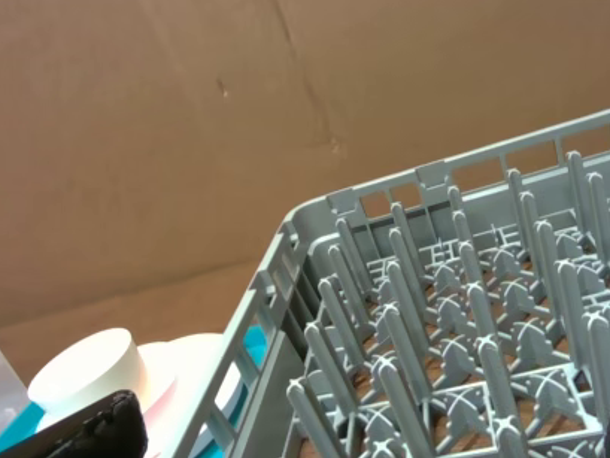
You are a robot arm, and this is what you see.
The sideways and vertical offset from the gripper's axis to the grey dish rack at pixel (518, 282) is 0.109 metres right and 0.112 metres down.
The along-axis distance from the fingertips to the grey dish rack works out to 0.253 metres.
